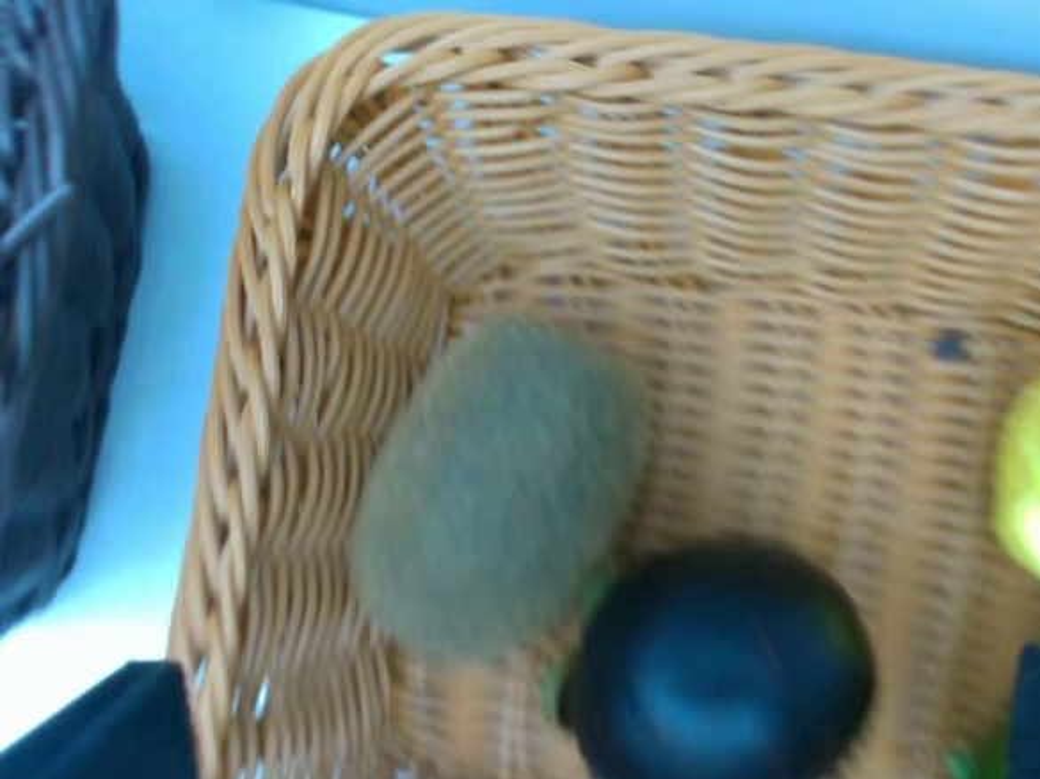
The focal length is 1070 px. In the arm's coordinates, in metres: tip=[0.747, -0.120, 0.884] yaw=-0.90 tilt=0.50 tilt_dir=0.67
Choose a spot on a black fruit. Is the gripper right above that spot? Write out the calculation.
Black fruit: at (720, 683)
Where the gripper would land: (592, 638)
Gap right in the image ~ 0.024 m
Gap up in the image ~ -0.007 m
Image right, in the arm's axes = (cos(yaw), sin(yaw)) = (cos(-0.90), sin(-0.90)) = (0.622, -0.783)
Image up, in the arm's axes = (-sin(yaw), cos(yaw)) = (0.783, 0.622)
Move = gap right * image right + gap up * image up = 0.024 * (0.622, -0.783) + (-0.007) * (0.783, 0.622) = (0.009, -0.023) m
New position = tip + move = (0.747, -0.120) + (0.009, -0.023) = (0.756, -0.143) m
Length of the move = sqrt(0.009**2 + (-0.023)**2) = 0.025 m
Lined up (within 0.02 m)? 0.025 >= 0.02, so no
